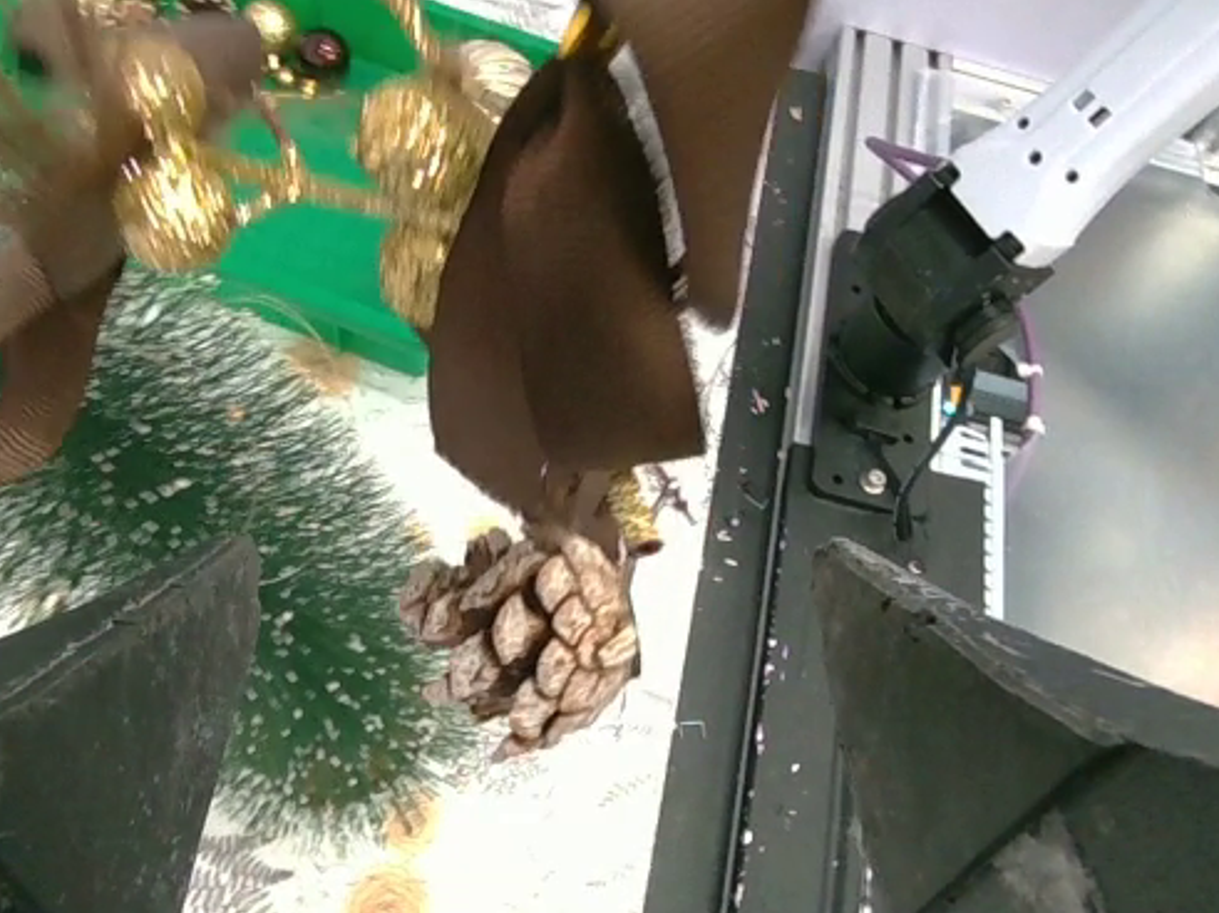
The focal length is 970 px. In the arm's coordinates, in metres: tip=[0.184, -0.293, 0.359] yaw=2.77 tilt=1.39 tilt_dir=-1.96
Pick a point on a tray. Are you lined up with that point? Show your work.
Tray: pixel (294, 291)
Where the gripper would land if it went straight down: (529, 561)
Gap right in the image ≈ -0.098 m
Gap up in the image ≈ 0.261 m
Image right, in the arm's axes = (cos(yaw), sin(yaw)) = (cos(2.77), sin(2.77)) = (-0.932, 0.363)
Image up, in the arm's axes = (-sin(yaw), cos(yaw)) = (-0.363, -0.932)
Move = gap right * image right + gap up * image up = -0.098 * (-0.932, 0.363) + 0.261 * (-0.363, -0.932) = (-0.003, -0.279) m
New position = tip + move = (0.184, -0.293) + (-0.003, -0.279) = (0.181, -0.572) m
Length of the move = sqrt((-0.003)^2 + (-0.279)^2) = 0.279 m
Lined up (within 0.02 m)? 0.279 >= 0.02, so no
